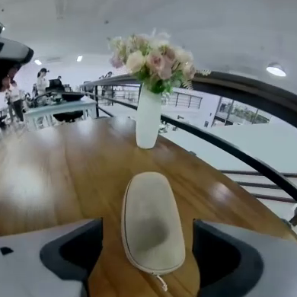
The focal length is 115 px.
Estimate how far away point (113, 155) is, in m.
0.333
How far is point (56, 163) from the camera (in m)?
0.273
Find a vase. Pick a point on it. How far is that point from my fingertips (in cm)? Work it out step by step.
Where the fingertips would meet: at (141, 218), depth ≈ 10.7 cm
Vase: at (148, 119), depth ≈ 32.1 cm
Ahead = object depth − fingertip depth = 32.1 − 10.7 = 21.4 cm
Right of the fingertips ≈ 0.9 cm
Down from the fingertips ≈ -18.3 cm
Straight-line distance = √(ahead² + right² + down²) = √(21.4² + 0.9² + (-18.3)²) = 28.2 cm
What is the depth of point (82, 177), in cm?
24.6
